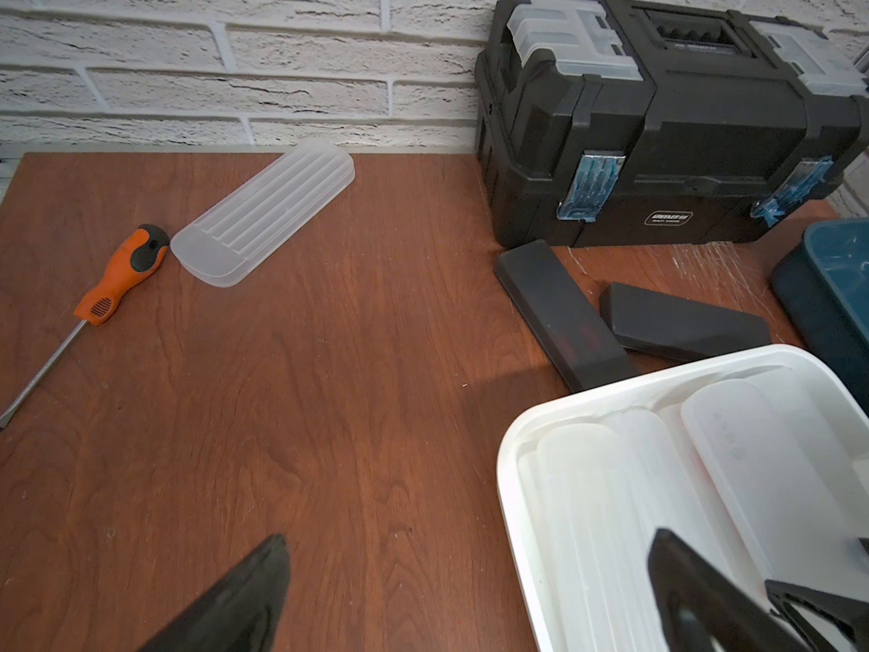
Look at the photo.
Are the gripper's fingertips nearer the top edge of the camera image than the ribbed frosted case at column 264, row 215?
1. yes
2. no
2
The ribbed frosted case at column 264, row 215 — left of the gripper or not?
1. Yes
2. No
1
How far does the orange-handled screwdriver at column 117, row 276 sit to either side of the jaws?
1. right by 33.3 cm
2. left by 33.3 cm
2
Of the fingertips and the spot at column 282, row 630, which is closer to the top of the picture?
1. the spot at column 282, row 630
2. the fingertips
2
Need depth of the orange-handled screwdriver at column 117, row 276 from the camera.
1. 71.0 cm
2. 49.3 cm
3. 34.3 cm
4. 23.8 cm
3
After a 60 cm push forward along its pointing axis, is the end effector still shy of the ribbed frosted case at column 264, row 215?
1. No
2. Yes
1
